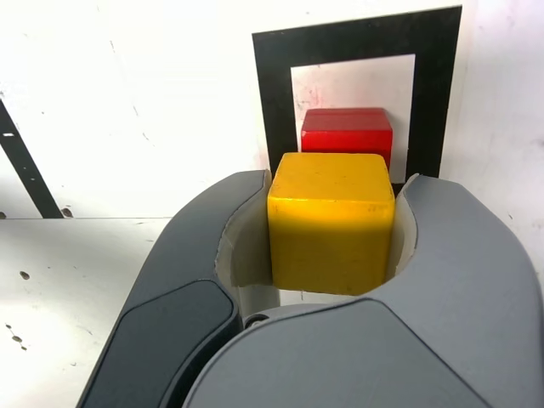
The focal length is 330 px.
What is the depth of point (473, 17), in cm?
14.9
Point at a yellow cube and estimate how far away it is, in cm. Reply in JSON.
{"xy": [331, 200], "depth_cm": 10.3}
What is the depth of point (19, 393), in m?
0.43
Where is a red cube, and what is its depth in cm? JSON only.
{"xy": [355, 129], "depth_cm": 14.4}
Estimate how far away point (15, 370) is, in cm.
40.2
